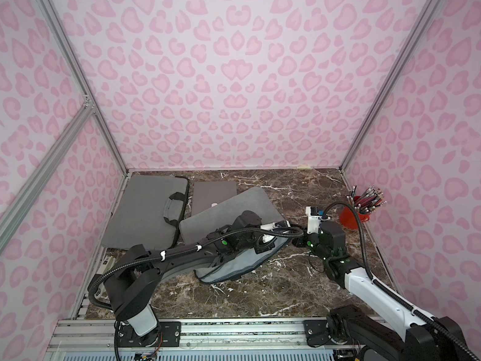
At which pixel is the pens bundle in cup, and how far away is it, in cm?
(365, 202), 92.2 cm
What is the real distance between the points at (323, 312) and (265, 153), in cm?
75.0
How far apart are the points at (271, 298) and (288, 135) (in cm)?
73.6
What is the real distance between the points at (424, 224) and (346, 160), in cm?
50.3
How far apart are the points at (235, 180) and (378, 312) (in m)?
0.800
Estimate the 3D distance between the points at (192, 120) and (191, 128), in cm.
4.3
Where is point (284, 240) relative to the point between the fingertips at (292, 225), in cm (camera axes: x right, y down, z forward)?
-3.8, 5.0, -2.4
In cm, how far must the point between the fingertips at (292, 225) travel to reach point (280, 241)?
7.8
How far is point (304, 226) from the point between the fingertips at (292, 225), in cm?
8.1
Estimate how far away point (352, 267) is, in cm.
60.6
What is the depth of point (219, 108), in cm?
101.8
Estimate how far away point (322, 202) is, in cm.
109.5
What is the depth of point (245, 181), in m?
1.189
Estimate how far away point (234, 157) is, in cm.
122.7
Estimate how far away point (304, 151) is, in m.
1.190
